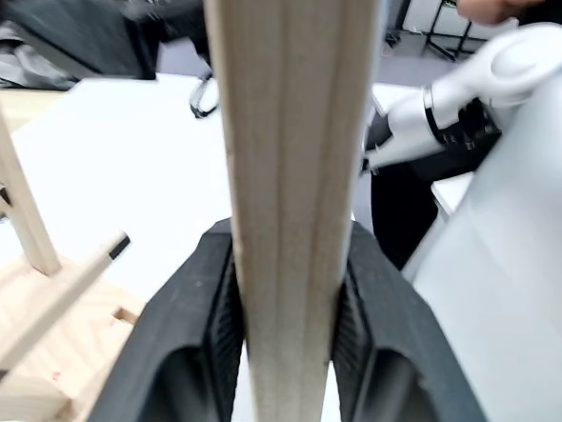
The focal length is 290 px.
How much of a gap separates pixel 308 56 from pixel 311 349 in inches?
2.58

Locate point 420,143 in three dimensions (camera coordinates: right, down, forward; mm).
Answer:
(169, -82, 346)

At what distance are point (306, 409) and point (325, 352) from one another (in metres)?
0.029

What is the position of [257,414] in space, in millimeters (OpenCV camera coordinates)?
(-7, 66, 94)

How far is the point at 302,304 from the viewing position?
0.065m

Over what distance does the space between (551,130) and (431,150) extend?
138 mm

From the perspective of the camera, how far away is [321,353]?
74 millimetres

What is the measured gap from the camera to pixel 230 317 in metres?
0.062

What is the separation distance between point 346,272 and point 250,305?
23 mm

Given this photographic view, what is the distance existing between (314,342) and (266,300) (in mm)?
18

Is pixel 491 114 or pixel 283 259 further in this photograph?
pixel 491 114

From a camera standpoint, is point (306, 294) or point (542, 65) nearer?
point (306, 294)

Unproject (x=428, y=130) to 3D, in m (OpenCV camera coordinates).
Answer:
(0.171, -0.094, 0.331)

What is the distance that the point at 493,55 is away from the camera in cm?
27.7

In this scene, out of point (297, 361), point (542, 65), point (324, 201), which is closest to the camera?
point (324, 201)

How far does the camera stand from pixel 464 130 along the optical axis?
12.48 inches

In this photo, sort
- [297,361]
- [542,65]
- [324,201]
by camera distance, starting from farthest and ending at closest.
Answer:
1. [542,65]
2. [297,361]
3. [324,201]

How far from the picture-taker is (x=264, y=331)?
0.230ft

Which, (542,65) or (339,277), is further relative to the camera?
(542,65)

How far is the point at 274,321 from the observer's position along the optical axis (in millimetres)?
68

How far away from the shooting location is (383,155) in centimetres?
37.5

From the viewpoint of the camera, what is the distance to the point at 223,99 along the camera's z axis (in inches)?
1.88
